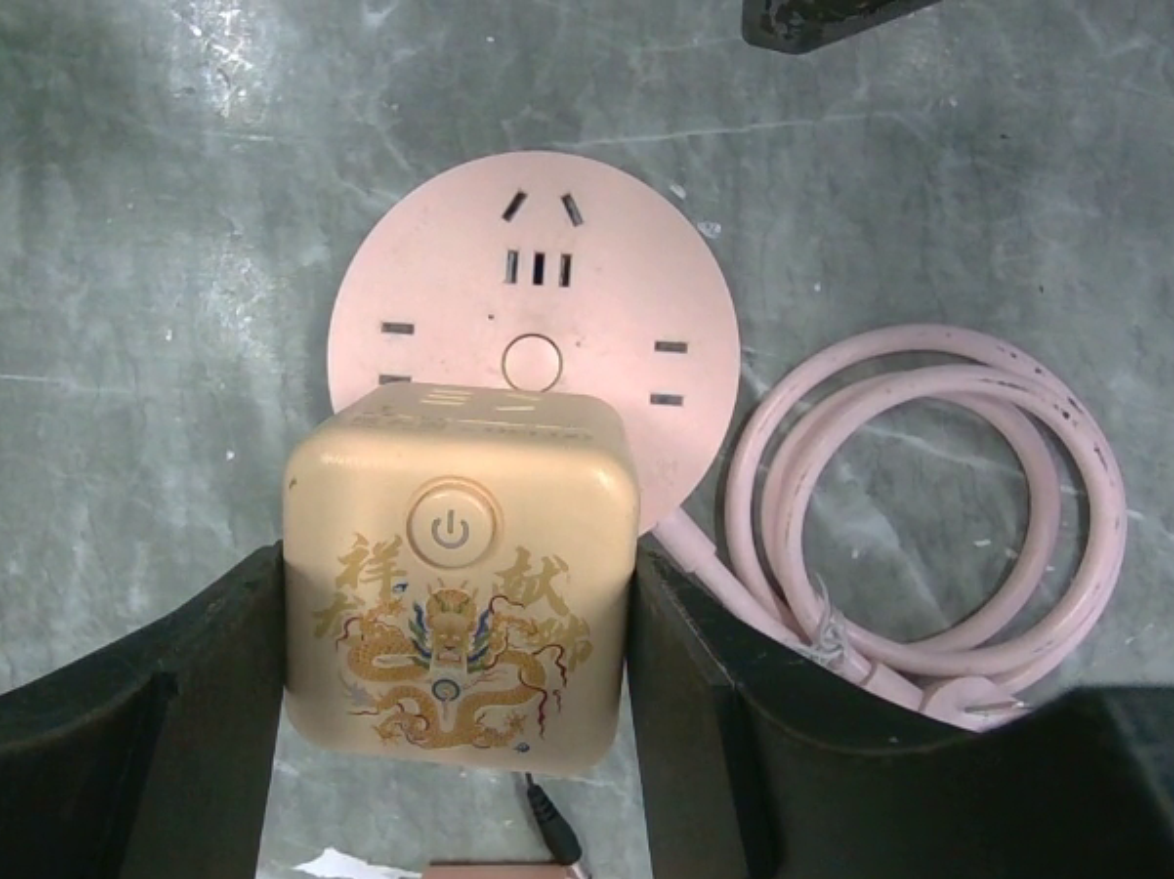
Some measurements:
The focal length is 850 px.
To crop the power button seen at <452, 518> out of the photo while keeping the round pink socket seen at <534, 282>, which edge should you trim from: top or bottom? bottom
Which of the power button seen at <452, 518> or the round pink socket has the larger y coordinate if y increases downward in the image? the power button
